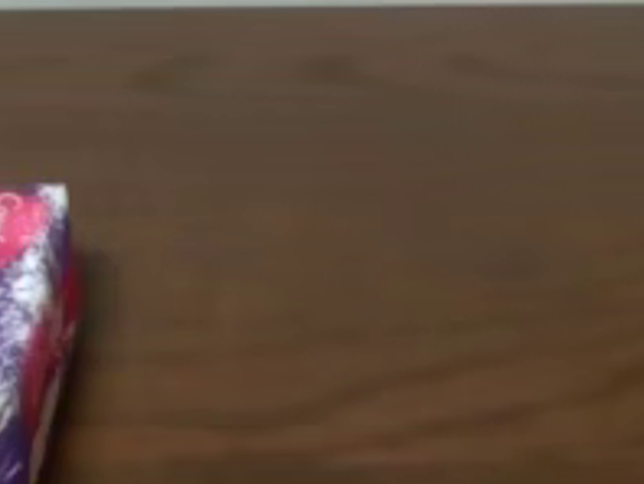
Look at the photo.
> Looking at this photo, what's the depth of pixel (152, 89)?
It's about 511 millimetres away.
> Please give distance of pixel (495, 390) from pixel (152, 89).
roughly 240 millimetres
> i need the depth for pixel (322, 217)
I'd estimate 432 millimetres.
> Say which is nearer to the lens: pixel (583, 214) or pixel (429, 475).
The closer one is pixel (429, 475).
> Pixel (361, 93) closer than 250 millimetres to the lens? Return a boolean.
False
> Pixel (495, 390) is how far from the camera?
It's roughly 357 millimetres from the lens.
